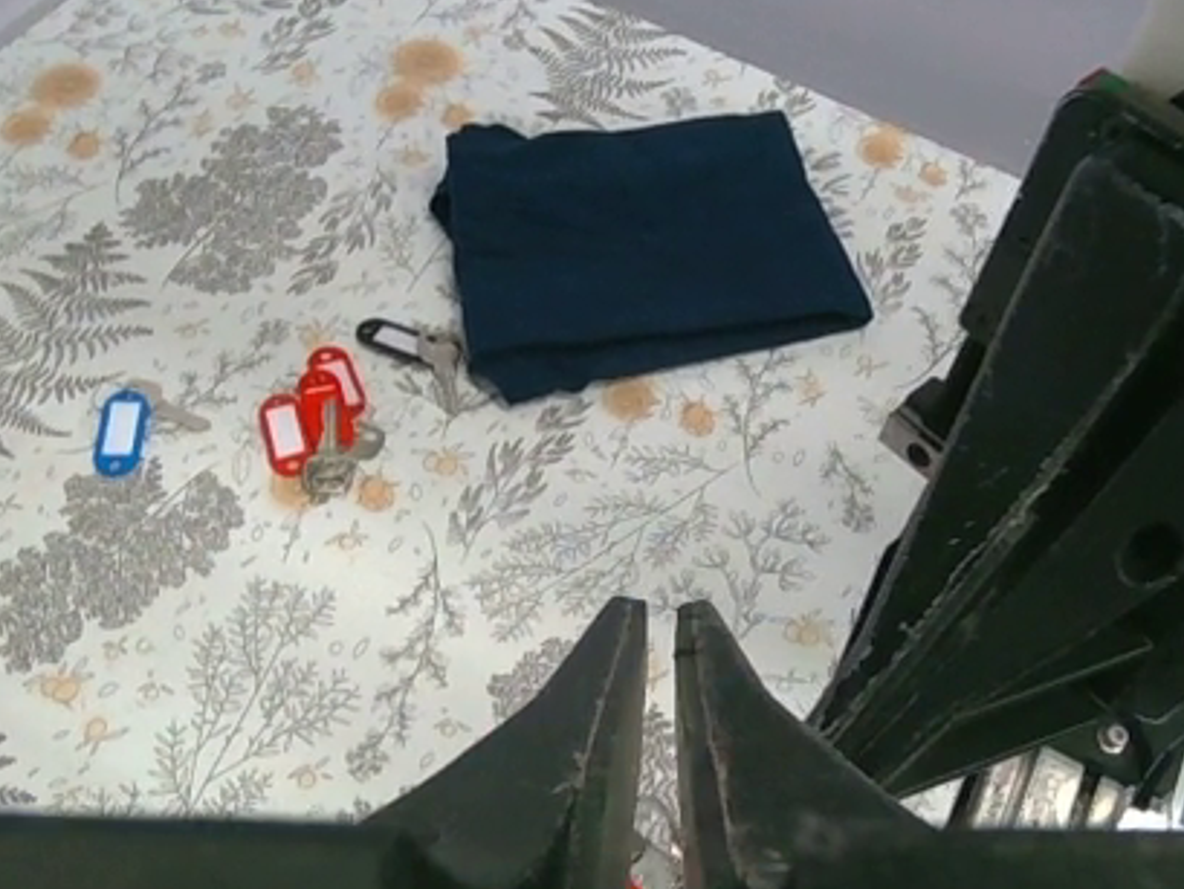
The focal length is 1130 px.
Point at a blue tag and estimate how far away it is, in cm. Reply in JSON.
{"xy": [128, 409], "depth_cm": 57.4}
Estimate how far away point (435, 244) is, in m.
0.654
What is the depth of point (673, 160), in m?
0.664
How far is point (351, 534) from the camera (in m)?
0.555
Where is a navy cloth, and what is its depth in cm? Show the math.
Location: (618, 253)
Edge pixels: (455, 272), (814, 195)
Span in pixels = √((814 - 455)² + (272 - 195)²) = 367 px
Physical span ≈ 22.0 cm
Depth = focal length × physical span / span in pixels = 1130 × 22.0 / 367 = 67.7 cm
